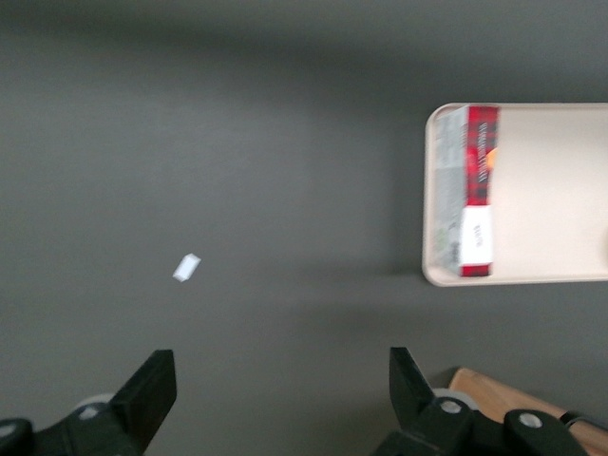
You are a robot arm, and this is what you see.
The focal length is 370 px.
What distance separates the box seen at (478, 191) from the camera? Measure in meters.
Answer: 0.448
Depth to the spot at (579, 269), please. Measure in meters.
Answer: 0.577
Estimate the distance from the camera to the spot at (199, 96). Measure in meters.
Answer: 0.509
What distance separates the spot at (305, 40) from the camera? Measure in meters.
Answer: 0.511
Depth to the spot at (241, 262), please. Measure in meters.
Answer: 0.540
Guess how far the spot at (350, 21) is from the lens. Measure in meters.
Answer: 0.512
